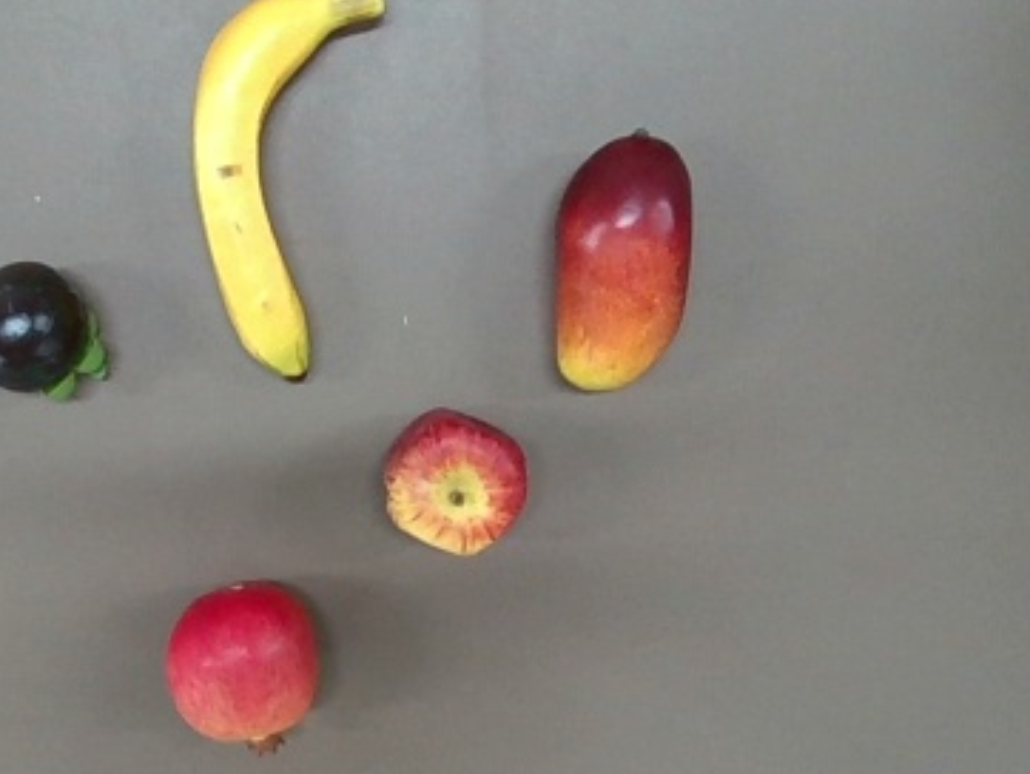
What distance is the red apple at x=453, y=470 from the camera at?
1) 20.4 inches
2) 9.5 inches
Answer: 1) 20.4 inches
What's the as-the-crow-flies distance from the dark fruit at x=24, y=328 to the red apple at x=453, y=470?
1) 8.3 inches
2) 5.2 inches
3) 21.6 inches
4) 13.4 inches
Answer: 1) 8.3 inches
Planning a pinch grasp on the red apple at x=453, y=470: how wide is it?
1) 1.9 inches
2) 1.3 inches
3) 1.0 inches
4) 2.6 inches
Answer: 4) 2.6 inches
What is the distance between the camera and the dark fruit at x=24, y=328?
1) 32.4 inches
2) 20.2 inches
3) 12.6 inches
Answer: 2) 20.2 inches
